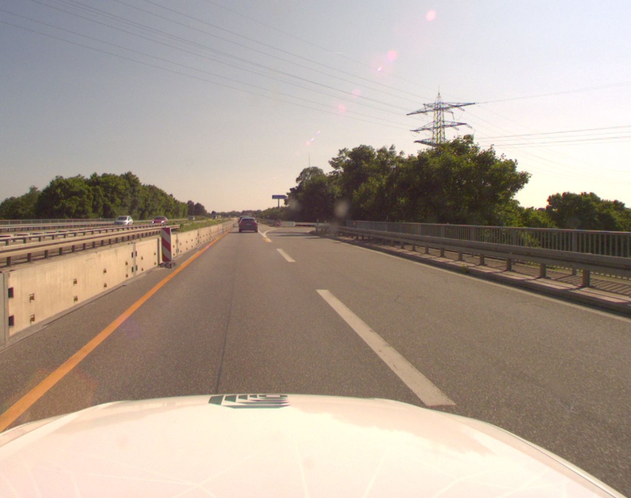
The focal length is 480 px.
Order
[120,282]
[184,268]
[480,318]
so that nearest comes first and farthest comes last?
[480,318] → [120,282] → [184,268]

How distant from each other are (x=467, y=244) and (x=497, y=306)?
5.91 metres

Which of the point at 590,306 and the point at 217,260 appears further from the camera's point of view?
the point at 217,260

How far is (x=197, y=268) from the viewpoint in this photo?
13.8 metres

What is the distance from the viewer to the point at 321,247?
74.1ft

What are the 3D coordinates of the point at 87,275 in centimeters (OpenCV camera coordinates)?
(-403, 47, 809)

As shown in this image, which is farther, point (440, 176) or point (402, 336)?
point (440, 176)

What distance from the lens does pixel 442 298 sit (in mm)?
9051

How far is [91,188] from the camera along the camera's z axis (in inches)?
2866

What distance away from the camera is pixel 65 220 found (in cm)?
5595

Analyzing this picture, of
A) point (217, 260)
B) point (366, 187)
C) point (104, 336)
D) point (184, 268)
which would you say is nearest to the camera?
point (104, 336)

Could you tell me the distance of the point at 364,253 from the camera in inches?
748

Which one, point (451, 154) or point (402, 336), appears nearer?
point (402, 336)

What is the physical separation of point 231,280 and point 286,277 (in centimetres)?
137

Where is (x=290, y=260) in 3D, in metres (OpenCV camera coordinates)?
(-0.90, 0.37, 16.08)

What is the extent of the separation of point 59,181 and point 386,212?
58.1 meters

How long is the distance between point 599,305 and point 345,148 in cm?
4501

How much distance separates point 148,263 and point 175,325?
6579mm

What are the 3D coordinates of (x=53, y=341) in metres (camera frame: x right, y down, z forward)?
(-3.24, 1.14, 5.63)

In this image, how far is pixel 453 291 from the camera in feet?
32.5

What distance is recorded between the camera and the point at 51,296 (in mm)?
6551

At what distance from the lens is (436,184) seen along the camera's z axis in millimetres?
26827

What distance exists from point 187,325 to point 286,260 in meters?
9.62
